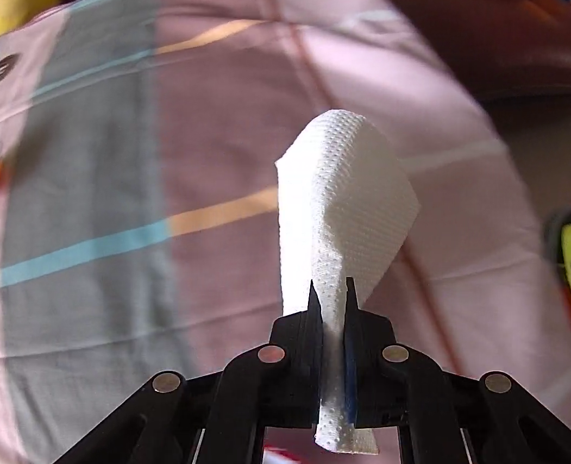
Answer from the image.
Let me check the distance from point 425,105 to point 438,396. I need it in cm. Answer in JSON.
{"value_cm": 26}
which one is more distant point 179,7 or point 425,105
Answer in JSON.
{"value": "point 179,7"}
Distance of point 446,5 from the lens? I need it in cm. Answer in JSON.
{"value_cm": 49}
Tell me how far into the scene point 438,396 sits, measured from the camera. I need it in cm. Answer in JSON.
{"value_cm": 6}
Is point 240,154 nearer than 10cm to the camera or not? Answer in JSON.
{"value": false}
